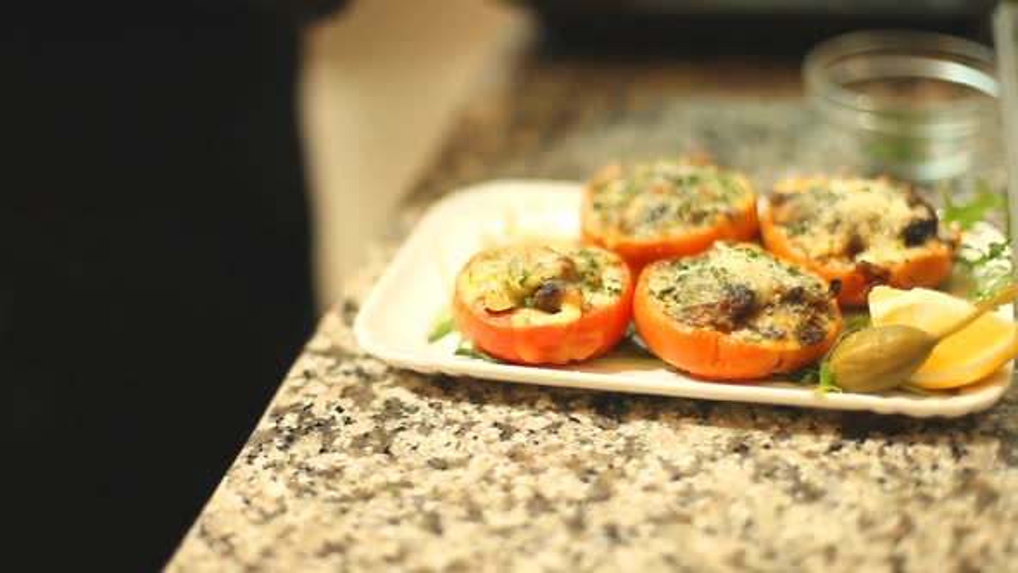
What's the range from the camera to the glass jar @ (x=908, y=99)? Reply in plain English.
0.795 m from the camera.
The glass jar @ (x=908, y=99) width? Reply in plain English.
Maybe 0.104 m.
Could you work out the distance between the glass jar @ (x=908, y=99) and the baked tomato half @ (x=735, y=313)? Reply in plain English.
Estimated: 0.311 m.
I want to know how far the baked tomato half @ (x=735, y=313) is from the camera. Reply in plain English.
0.534 m from the camera.
